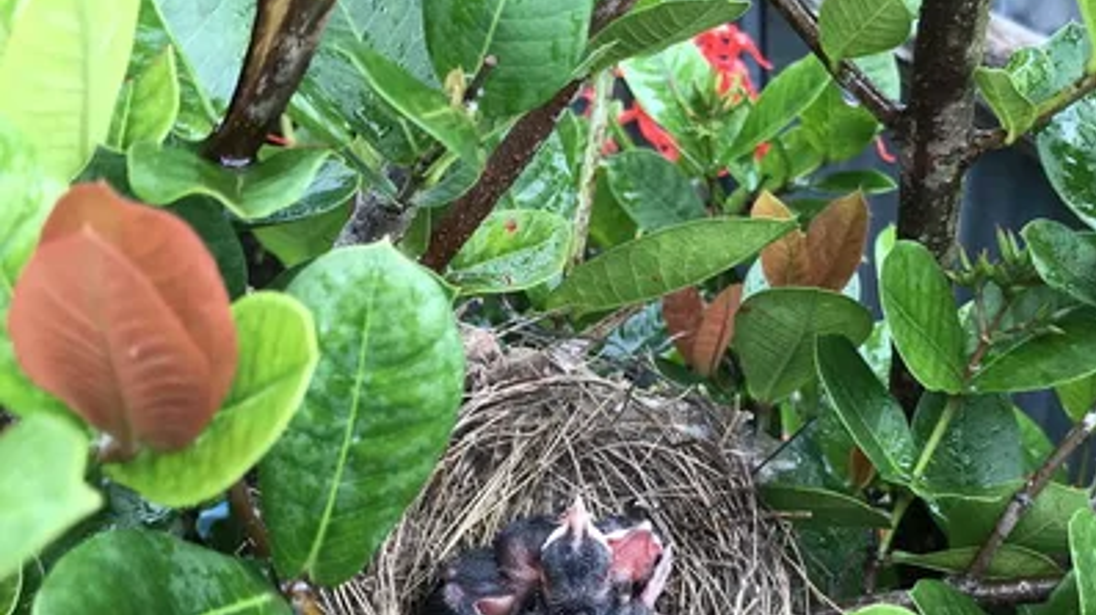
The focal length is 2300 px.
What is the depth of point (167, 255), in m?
0.375
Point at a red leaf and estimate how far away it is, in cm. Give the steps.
Position in the image: (125, 321)
Edge pixels: (64, 197), (186, 445)
Apparent size = sqrt((186 - 64)^2 + (445 - 197)^2) = 276 px
Actual size: about 4.6 cm
Depth = focal length * actual size / apparent size = 2300 * 4.6 / 276 = 38.3 cm
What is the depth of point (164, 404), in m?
0.389
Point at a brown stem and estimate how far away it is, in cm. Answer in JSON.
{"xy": [600, 17], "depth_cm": 53.0}
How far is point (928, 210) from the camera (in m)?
0.649
